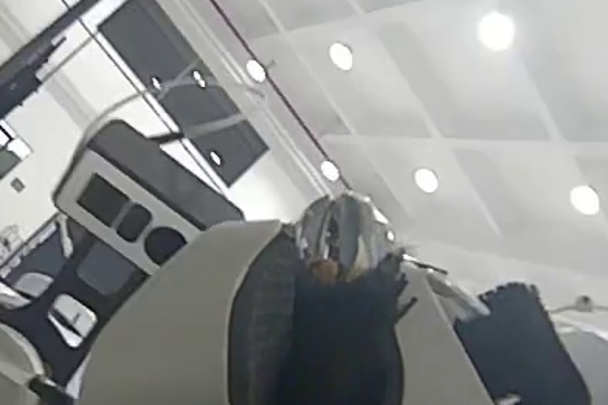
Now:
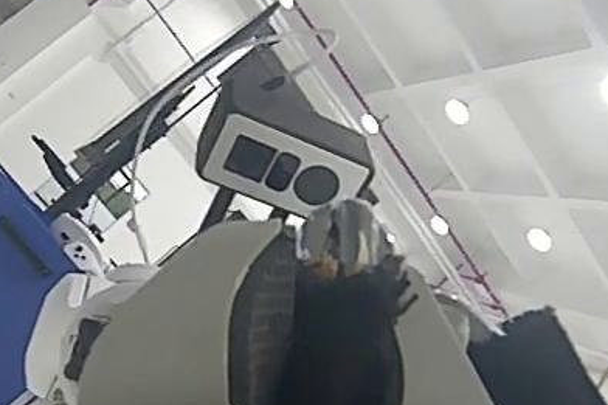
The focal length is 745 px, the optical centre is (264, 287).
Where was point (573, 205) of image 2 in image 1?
[456, 145]
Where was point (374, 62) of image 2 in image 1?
[257, 7]
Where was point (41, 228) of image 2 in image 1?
out of view
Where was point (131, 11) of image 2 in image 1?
out of view
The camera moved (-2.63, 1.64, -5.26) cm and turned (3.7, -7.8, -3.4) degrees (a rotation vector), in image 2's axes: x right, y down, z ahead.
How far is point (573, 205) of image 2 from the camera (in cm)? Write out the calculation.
In image 1: (456, 145)
Lens distortion: small
Without the rotation = (456, 145) rotated by (-3.7, 7.8, 3.4) degrees = (573, 204)
Shift in y = 204 - 205 = -1 px, too small to triangulate
Depth ~ 563.5 cm
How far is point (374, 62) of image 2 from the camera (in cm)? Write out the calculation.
In image 1: (257, 7)
Lens distortion: small
Without the rotation = (257, 7) rotated by (-3.7, 7.8, 3.4) degrees = (373, 61)
Shift in x = 373 - 374 = -1 px, too small to triangulate
Depth ~ 679.0 cm
